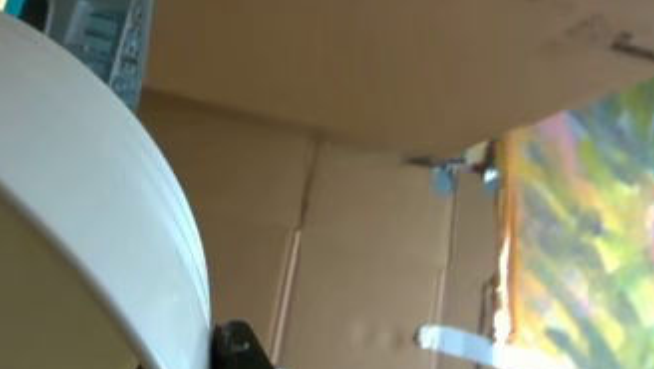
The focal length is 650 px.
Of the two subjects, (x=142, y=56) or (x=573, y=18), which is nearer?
(x=573, y=18)

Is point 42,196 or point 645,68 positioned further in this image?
point 645,68

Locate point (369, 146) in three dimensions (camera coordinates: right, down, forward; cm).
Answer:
(8.0, -7.8, 133.7)

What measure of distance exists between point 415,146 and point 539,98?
1.030 ft

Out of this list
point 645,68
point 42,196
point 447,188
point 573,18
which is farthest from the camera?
point 447,188

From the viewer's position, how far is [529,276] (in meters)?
1.428

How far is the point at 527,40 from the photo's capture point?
2.736 feet

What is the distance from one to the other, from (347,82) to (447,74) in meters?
0.155

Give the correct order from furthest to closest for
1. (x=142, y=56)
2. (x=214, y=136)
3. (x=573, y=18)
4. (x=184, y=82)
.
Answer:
(x=214, y=136), (x=184, y=82), (x=142, y=56), (x=573, y=18)

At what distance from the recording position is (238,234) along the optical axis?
1.246m

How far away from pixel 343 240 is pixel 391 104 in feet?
1.089

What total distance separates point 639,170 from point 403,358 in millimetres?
693

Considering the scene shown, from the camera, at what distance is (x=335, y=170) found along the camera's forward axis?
4.369 feet

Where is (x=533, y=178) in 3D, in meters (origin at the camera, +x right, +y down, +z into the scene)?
(0.426, -0.018, 1.477)

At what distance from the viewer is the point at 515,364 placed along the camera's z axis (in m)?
1.382

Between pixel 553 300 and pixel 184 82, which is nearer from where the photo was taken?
pixel 184 82

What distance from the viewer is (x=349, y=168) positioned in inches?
52.80

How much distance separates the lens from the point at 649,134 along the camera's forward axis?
159.2 centimetres

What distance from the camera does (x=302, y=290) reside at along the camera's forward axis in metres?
1.268

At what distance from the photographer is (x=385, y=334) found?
4.290 ft

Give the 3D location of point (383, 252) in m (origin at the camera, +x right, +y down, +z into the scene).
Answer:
(0.104, 0.130, 1.334)

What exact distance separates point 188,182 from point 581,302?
2.740 feet

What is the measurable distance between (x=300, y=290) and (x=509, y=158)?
1.782ft
